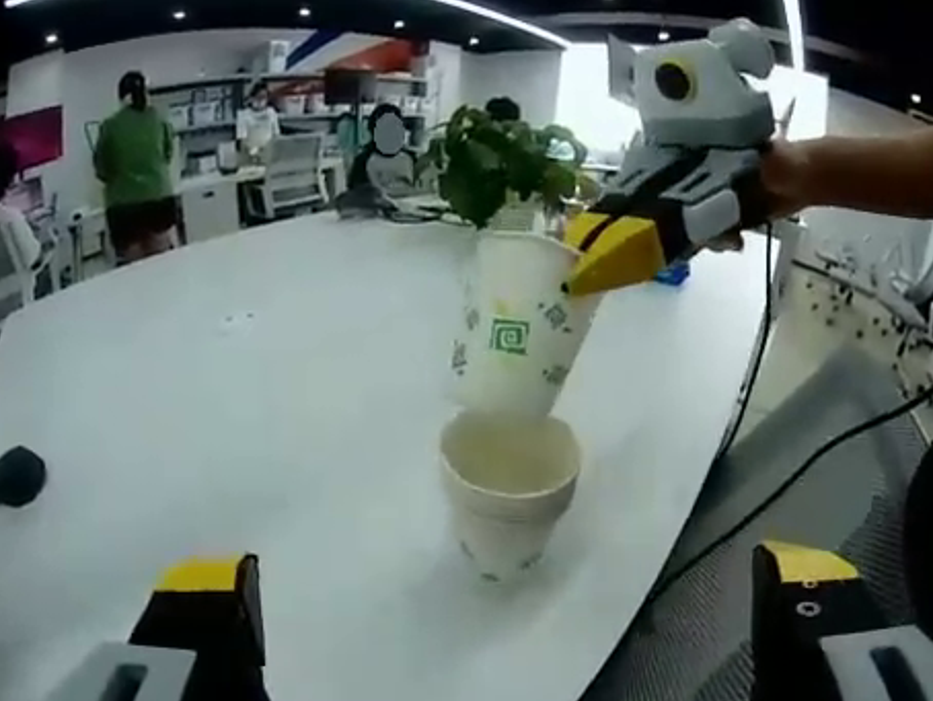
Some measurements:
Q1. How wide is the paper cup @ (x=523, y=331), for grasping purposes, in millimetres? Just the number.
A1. 59

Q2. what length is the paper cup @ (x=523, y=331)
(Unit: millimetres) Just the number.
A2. 84

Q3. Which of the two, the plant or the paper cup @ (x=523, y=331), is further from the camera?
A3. plant

